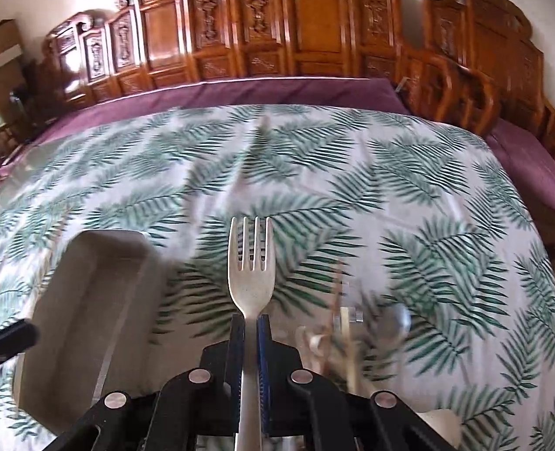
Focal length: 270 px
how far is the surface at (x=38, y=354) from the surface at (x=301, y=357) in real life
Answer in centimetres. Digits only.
26.5
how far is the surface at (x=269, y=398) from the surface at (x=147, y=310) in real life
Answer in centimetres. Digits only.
18.7
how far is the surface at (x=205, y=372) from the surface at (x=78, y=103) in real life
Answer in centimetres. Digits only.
181.7
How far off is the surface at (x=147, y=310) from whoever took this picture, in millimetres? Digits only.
212
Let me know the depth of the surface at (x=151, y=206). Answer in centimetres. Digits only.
34.0
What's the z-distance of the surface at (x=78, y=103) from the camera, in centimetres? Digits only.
119.5
